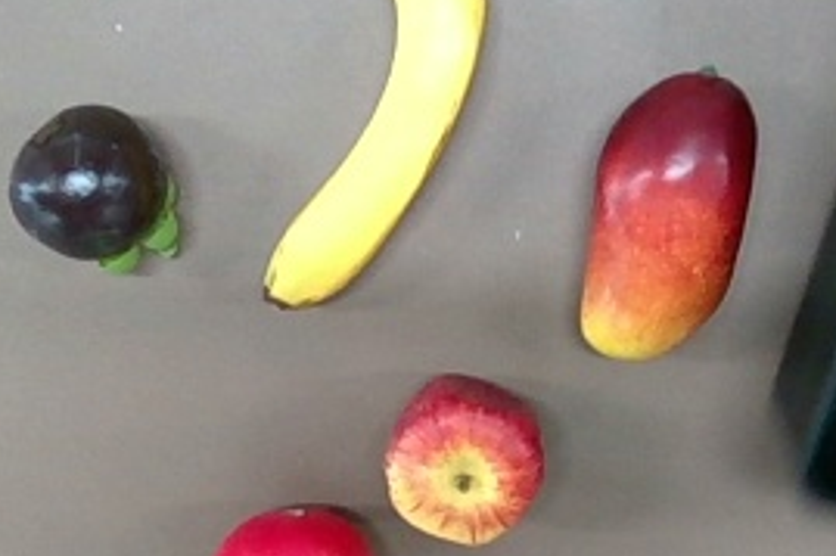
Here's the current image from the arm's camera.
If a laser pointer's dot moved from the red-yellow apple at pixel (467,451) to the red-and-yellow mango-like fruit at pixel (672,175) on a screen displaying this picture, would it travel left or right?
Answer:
right
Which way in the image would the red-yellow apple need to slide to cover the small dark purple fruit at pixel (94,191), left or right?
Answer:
left
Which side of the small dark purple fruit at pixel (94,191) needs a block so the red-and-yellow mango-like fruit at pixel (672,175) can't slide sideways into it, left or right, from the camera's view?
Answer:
right
